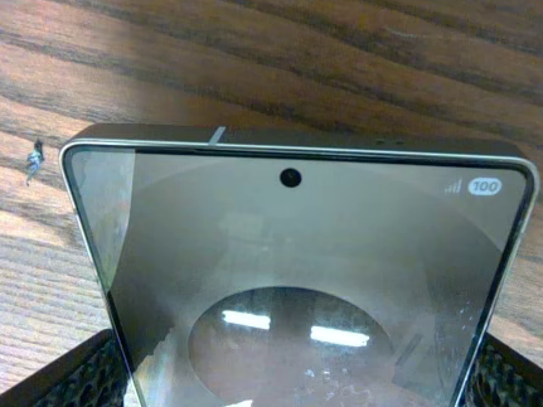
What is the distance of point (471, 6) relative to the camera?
0.078 m

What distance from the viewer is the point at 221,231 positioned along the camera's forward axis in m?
0.082

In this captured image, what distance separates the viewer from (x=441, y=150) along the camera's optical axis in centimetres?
7.1

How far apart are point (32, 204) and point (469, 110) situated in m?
0.109

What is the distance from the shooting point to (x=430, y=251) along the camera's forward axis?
77 mm

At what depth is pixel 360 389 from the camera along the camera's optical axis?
0.316 ft

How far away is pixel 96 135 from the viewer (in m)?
0.079

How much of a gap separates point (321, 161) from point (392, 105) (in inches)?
1.05

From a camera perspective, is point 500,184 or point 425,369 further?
point 425,369

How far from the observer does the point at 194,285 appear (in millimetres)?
89

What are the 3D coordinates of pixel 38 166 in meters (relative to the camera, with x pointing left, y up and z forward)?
(0.058, 0.009, 0.105)

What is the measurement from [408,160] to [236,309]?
0.159 feet

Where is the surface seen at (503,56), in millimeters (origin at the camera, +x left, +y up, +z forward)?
(-47, 30, 80)

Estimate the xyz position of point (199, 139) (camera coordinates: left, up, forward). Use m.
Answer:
(0.013, 0.012, 0.077)

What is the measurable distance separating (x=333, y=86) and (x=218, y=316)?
5.6 cm

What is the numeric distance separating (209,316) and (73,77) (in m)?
0.062

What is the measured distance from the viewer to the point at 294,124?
3.62 inches

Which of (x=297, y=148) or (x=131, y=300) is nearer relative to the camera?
(x=297, y=148)

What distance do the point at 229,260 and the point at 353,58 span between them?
0.161 ft

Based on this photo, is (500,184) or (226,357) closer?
(500,184)

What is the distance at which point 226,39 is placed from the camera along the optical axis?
8.7 centimetres
